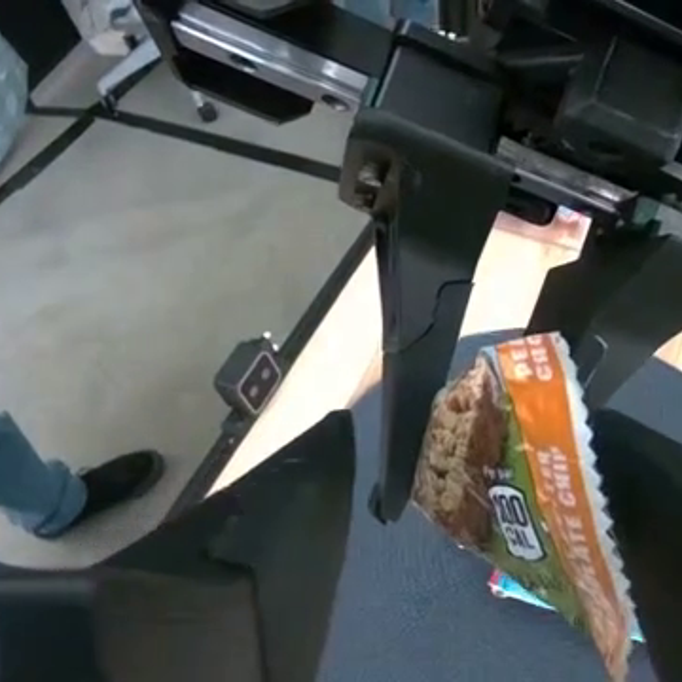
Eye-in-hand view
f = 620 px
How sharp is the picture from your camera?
It is somewhat soft and blurry, with fine details smeared.
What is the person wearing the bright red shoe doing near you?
The visible shoe is black, not red.
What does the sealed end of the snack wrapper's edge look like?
It has a zigzag, serrated edge.
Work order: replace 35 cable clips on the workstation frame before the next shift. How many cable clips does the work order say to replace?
35 cable clips
